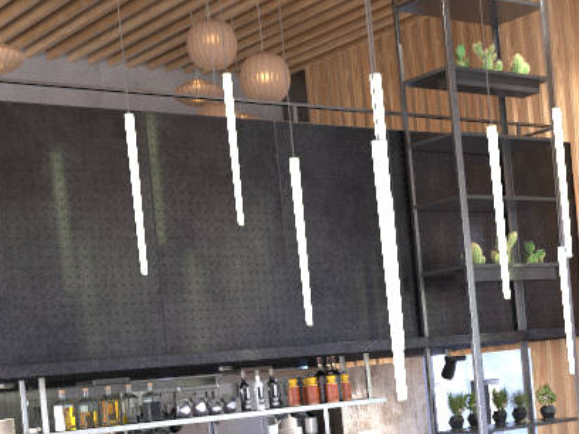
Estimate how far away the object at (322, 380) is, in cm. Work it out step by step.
Endpoints: (321, 358), (322, 403)
Real span ≈ 36.3 cm
Apparent span = √((322 - 321)² + (403 - 358)²) = 45 px
Focal length ≈ 1260 px
Depth = focal length · real span / apparent span = 1260 · 36.3 / 45 = 1016.4 cm
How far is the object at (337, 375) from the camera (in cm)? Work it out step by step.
Endpoints: (339, 356), (340, 400)
Real span ≈ 35.4 cm
Apparent span = √((340 - 339)² + (400 - 356)²) = 44 px
Depth = focal length · real span / apparent span = 1260 · 35.4 / 44 = 1013.7 cm
